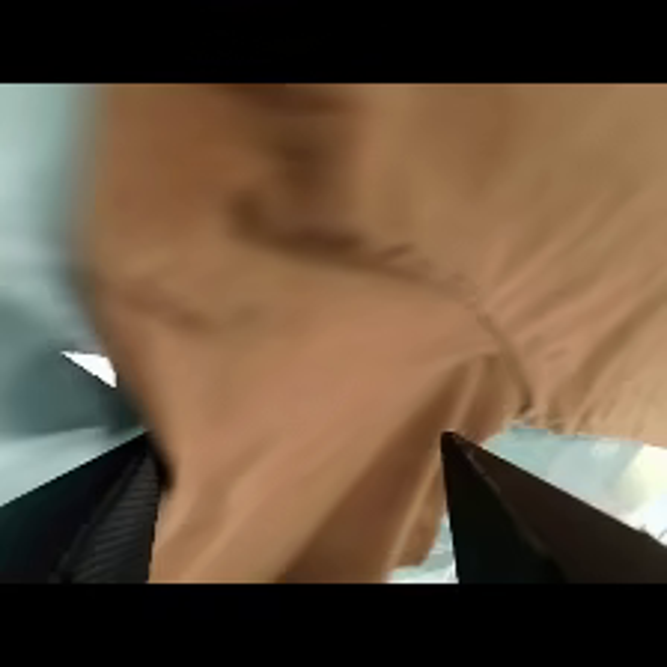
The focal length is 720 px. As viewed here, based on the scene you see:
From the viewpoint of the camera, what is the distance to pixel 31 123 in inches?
4.34
